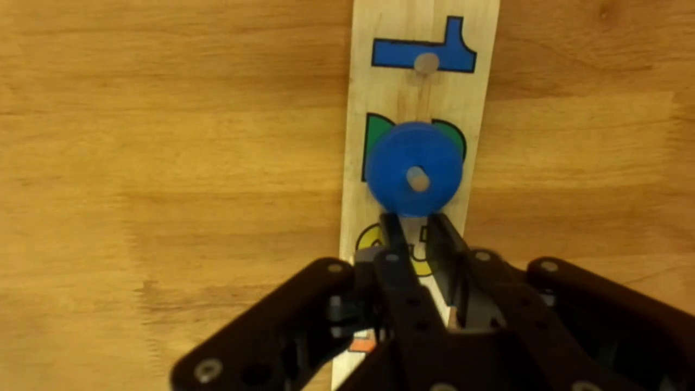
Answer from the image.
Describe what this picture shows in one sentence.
A black robotic gripper reaches toward a blue ring sitting on a peg of a light wooden board painted with colorful numbers, all on a wooden surface.

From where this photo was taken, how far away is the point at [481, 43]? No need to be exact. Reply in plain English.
Looking through the camera, the point at [481, 43] is about 16 centimeters away.

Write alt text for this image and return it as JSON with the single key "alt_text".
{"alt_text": "A black gripper at a blue ring on a wooden number board with pegs, seen from above on a wooden surface"}

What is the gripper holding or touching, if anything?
Apparently the edge of a blue ring

